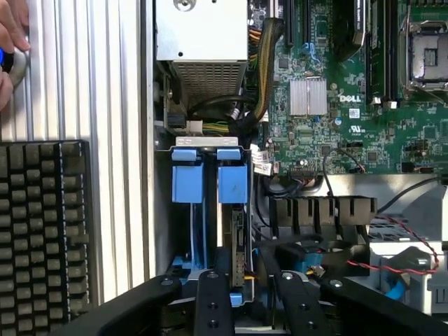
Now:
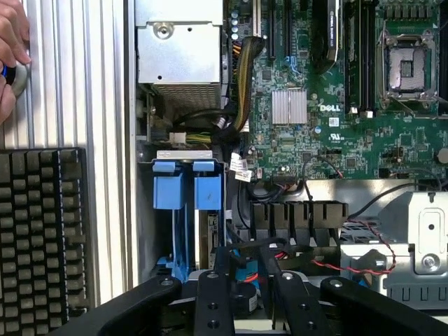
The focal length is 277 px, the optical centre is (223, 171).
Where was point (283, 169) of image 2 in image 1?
[301, 162]
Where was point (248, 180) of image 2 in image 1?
[268, 173]
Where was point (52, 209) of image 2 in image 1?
[53, 206]
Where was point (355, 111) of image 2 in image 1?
[379, 101]
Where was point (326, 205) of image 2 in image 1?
[353, 200]
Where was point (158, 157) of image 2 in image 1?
[177, 144]
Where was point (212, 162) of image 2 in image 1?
[238, 150]
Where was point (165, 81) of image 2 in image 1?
[186, 58]
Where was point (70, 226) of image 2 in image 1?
[72, 224]
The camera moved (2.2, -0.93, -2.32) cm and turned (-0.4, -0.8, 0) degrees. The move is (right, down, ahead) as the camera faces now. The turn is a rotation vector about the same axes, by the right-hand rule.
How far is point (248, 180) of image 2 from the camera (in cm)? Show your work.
Same point in image 1: (268, 173)
Lens distortion: small
With the camera's turn undone = (268, 173) rotated by (0.4, 0.8, 0) degrees = (272, 171)
Parallax in x = 272 − 248 = 24 px
Pixels from centre = 272 − 223 = 49 px
Depth = (focal length × move right − pixels from centre × move ahead) ÷ parallax = (277 × 2.2 − 49 × (-2.32)) ÷ 24 = (609.4 − (-113.68)) ÷ 24 = 723.08 ÷ 24 = 30.1 cm
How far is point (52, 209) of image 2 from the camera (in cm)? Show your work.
Same point in image 1: (53, 206)
Lens distortion: small
With the camera's turn undone = (53, 206) rotated by (0.4, 0.8, 0) degrees = (58, 204)
Parallax in x = 58 − 52 = 6 px, too small to triangulate
Estimated depth ≈ 34.9 cm
